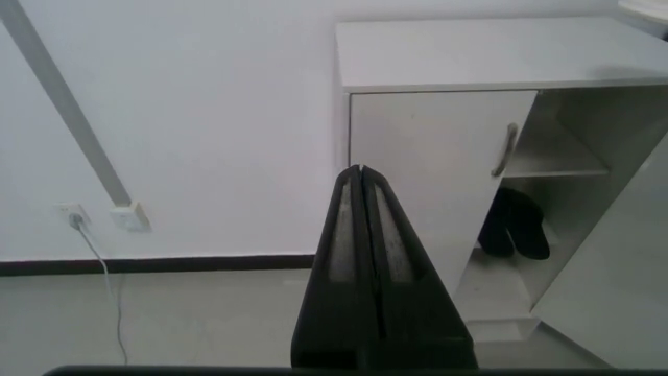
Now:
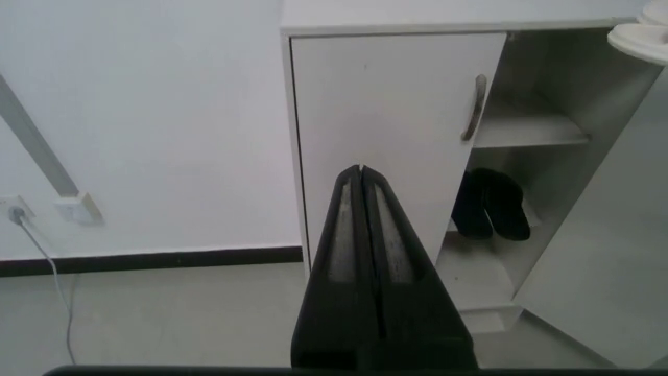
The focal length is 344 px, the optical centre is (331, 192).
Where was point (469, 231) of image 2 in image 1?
[491, 248]
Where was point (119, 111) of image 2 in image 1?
[175, 133]
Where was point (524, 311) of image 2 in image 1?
[541, 323]
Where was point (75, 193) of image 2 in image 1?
[128, 203]
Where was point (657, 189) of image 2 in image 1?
out of view
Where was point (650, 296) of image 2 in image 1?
[664, 316]
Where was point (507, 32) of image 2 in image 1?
[537, 90]
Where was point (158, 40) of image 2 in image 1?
[215, 73]
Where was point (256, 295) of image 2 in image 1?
[287, 298]
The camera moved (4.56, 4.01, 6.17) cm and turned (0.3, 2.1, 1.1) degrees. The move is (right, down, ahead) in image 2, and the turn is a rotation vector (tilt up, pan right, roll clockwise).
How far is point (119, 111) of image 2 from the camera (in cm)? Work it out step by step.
In image 1: (175, 133)
Lens distortion: small
Corrected for the turn = (175, 133) rotated by (-0.3, -2.1, -1.1) degrees = (159, 137)
Disparity in x = 159 - 119 = 40 px
Pixels from centre = 159 - 331 = -172 px
Depth = (focal length × move right - pixels from centre × move ahead) / disparity = (344 × 4.56 - (-172) × 6.17) / 40 = (1568.64 - (-1061.24)) / 40 = 2629.88 / 40 = 65.7 cm
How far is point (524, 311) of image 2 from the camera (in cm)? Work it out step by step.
In image 1: (541, 323)
Lens distortion: small
Corrected for the turn = (541, 323) rotated by (-0.3, -2.1, -1.1) degrees = (527, 318)
Disparity in y = 318 - 311 = 7 px, too small to triangulate
Depth ≈ 87.3 cm
